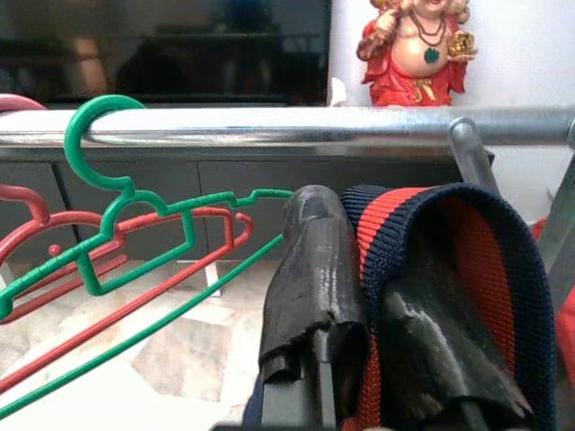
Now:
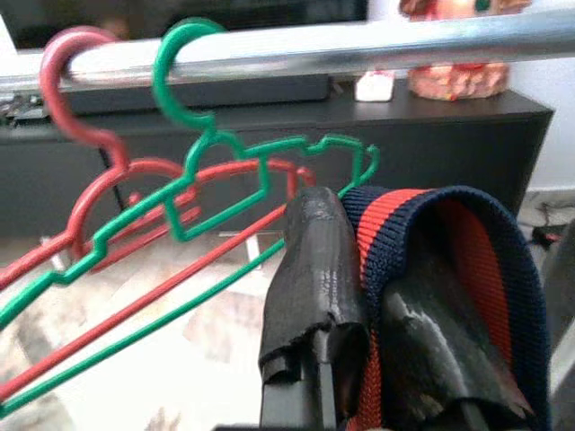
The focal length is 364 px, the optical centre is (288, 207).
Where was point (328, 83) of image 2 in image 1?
hidden
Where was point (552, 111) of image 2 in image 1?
[493, 156]
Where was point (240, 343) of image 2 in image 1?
[193, 374]
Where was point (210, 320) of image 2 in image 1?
[164, 349]
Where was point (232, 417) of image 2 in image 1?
out of view
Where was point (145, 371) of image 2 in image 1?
[89, 406]
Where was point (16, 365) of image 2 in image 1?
out of view
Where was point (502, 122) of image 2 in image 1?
[448, 162]
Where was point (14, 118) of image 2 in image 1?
out of view
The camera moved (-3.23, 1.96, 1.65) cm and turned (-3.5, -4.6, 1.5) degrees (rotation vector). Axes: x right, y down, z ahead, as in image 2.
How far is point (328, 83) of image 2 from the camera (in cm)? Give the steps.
Same point in image 1: hidden, so can't triangulate
Depth by eye ≈ 99.3 cm
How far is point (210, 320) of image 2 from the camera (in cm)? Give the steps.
Same point in image 1: (164, 349)
Lens distortion: small
Corrected for the turn = (164, 349) rotated by (3.5, 4.6, -1.5) degrees = (201, 324)
Disparity in x = 201 - 210 = -9 px, too small to triangulate
Depth by eye ≈ 106.6 cm
